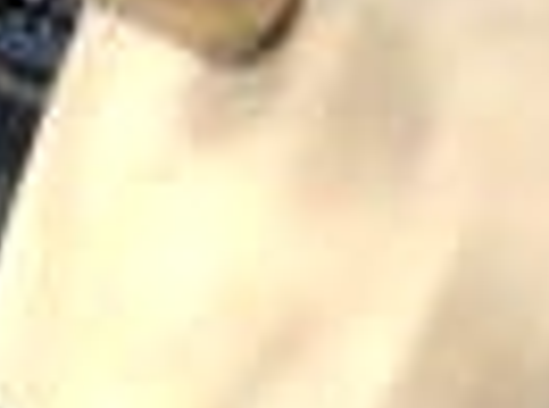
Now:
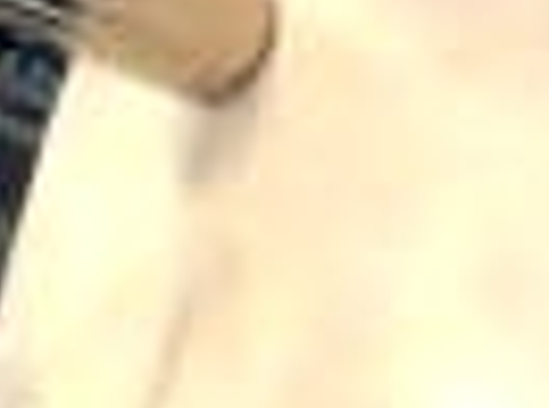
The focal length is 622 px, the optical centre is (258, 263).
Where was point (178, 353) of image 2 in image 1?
[178, 323]
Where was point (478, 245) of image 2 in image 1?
[498, 224]
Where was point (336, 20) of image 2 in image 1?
out of view
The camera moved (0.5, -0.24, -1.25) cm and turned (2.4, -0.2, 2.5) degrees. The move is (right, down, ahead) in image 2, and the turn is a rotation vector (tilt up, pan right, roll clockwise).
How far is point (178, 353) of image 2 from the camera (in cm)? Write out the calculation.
Match in image 1: (178, 323)
Lens distortion: small
Without the rotation = (178, 323) rotated by (-2.4, 0.2, -2.5) degrees = (183, 353)
Shift in x = 183 - 178 = 5 px, too small to triangulate
Depth ≈ 42.9 cm
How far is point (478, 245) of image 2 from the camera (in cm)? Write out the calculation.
Match in image 1: (498, 224)
Lens distortion: too large to triangulate
Depth ≈ 27.6 cm
